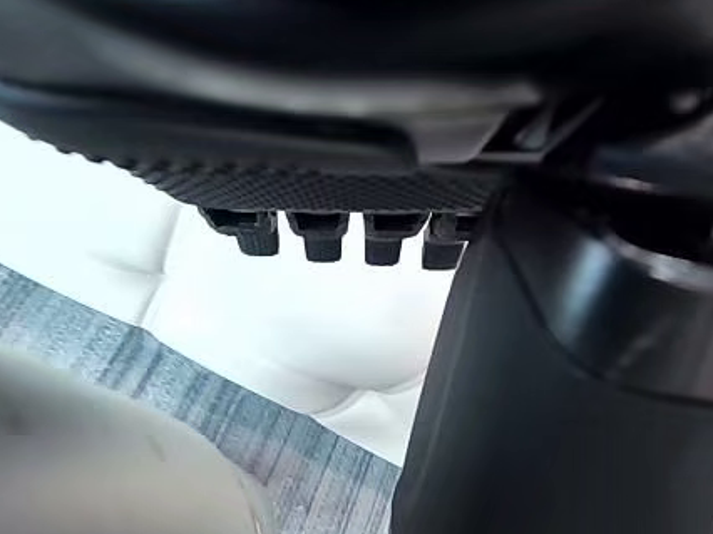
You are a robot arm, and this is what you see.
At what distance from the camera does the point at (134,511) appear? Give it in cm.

approx. 11.6 cm

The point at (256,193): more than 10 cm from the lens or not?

no

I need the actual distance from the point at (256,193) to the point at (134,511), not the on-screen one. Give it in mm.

approx. 91 mm

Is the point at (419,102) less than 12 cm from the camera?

yes

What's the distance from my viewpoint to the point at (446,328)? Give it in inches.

approx. 2.6 in

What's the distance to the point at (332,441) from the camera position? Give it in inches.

approx. 23.7 in

